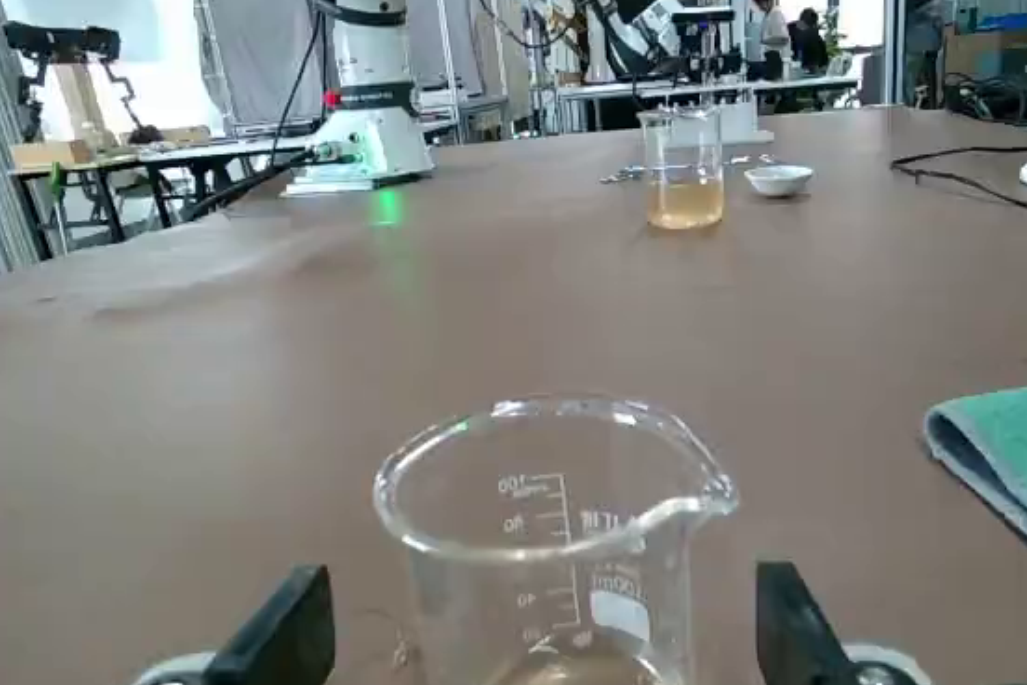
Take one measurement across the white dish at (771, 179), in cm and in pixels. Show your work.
True size ≈ 5.6 cm
Edges: (750, 181), (808, 181)
Size in the image = 808 - 750 = 58 px
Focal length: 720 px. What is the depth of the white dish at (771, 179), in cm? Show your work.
Depth = focal length × true size / size in the image = 720 × 5.6 / 58 = 69.5 cm
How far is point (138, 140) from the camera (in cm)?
327.0
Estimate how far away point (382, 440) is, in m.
0.304
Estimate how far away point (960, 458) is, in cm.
24.3
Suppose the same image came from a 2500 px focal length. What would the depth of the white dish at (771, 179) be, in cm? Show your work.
Depth = focal length × true size / size in the image = 2500 × 5.6 / 58 = 241.4 cm
